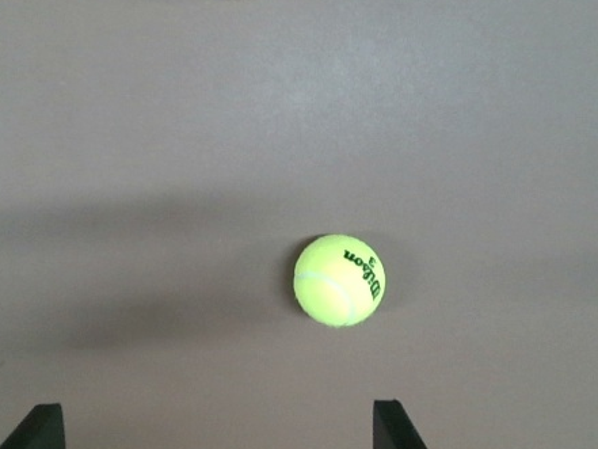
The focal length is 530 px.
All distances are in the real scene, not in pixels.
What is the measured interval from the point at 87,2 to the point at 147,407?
1.075 ft

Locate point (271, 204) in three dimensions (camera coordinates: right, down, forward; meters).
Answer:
(-0.022, -0.016, 0.416)

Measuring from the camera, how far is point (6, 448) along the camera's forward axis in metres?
0.118

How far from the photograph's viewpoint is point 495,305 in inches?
17.64

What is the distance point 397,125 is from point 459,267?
0.416 ft

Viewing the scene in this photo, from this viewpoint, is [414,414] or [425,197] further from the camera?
[414,414]

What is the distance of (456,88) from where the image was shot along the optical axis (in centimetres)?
41.5

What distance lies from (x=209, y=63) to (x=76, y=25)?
0.104 meters

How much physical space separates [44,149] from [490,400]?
1.386 ft

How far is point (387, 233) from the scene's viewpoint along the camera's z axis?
42.9 cm

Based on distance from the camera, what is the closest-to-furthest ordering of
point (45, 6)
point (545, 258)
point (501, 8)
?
point (45, 6), point (501, 8), point (545, 258)

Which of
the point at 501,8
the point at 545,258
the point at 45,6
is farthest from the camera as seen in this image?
the point at 545,258

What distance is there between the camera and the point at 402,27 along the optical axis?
1.324 feet

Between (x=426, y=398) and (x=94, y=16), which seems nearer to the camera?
(x=94, y=16)

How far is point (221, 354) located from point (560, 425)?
0.983ft

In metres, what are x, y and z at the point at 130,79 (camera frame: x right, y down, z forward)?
(-0.128, -0.111, 0.390)

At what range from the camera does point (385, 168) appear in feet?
1.380

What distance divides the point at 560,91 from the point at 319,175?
19.8cm

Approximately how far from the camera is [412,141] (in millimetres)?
419

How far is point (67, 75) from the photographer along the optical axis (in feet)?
1.261

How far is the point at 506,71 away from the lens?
41.6 cm

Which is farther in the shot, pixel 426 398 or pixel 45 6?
pixel 426 398

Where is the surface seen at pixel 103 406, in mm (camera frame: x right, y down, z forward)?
(-165, 154, 430)
